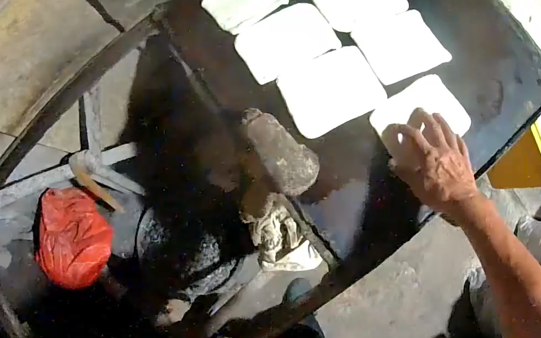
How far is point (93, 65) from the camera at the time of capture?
0.601 m

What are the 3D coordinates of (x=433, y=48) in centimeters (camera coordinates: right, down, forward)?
(27.8, -21.4, 51.1)

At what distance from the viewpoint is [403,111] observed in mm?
503

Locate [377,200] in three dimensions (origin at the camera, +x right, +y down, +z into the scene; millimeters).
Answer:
(163, 46, 497)

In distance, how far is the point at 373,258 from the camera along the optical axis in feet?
1.606

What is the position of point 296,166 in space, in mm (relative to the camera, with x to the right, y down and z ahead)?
(35, -4, 467)

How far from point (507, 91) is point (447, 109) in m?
0.148

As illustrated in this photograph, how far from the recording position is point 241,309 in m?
1.114

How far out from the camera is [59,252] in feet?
3.054

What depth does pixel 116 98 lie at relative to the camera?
0.767m

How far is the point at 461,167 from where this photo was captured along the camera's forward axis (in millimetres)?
416

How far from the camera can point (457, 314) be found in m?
1.094

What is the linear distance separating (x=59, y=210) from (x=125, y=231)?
254 millimetres

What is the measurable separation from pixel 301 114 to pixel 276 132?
6.9 cm

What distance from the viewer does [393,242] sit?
1.612ft

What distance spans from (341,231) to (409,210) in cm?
11.3

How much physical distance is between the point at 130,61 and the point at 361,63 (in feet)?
1.620
